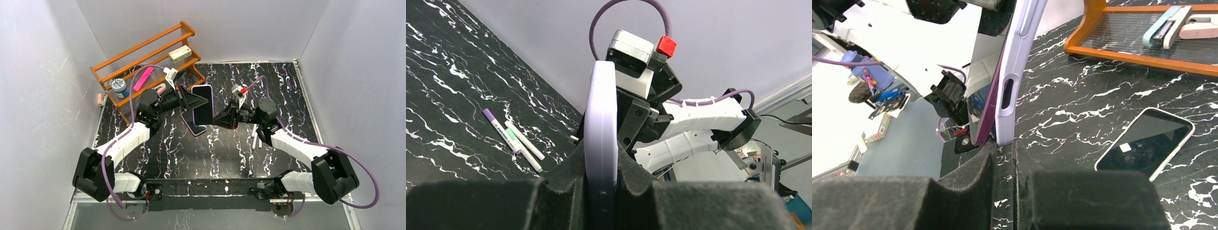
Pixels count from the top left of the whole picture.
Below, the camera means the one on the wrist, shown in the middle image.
Which is closer: the point at (790, 165), the lavender phone case located at (601, 109)? Answer in a sentence. Between the point at (790, 165) and the lavender phone case located at (601, 109), the one more in the foreground is the lavender phone case located at (601, 109).
in the picture how much farther away the point at (510, 103) is than the point at (666, 201)
Answer in a sentence. Along the optical axis, the point at (510, 103) is offset behind the point at (666, 201) by 503 mm.
camera to the point at (438, 135) distance pls
Answer in a sentence. Along the camera's viewing axis, the point at (438, 135) is 360 mm out.
Say how far the point at (465, 148) is from the lavender phone case located at (601, 109). Answer in a sentence. The lavender phone case located at (601, 109) lies at a distance from the point at (465, 148) of about 404 mm.
Is the point at (470, 70) less than 800 mm from the camera? (yes/no) Yes.
